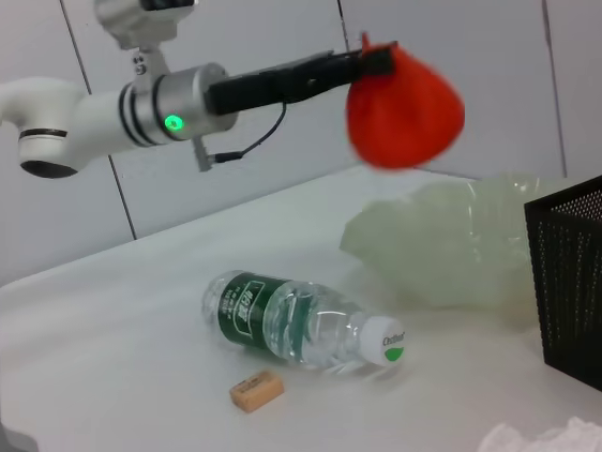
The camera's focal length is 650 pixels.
Query: In this frame rotated by 180 degrees, is the tan eraser located at (257,390) to the right or left of the cap located at (381,334)?
Result: right
Query: If claim one is that the cap located at (381,334) is narrower than the bottle located at (303,322) and claim two is that the cap located at (381,334) is wider than the bottle located at (303,322), which is mistaken, claim two or claim one?
Result: claim two
Query: Could the robot's hand more easily wrap fully around the cap located at (381,334) than around the bottle located at (303,322)?
Result: yes
Query: Suppose a toss meant for the tan eraser located at (257,390) hit the cap located at (381,334) instead. Did it go wide to the left or right of the target, as seen by the camera?
Result: right
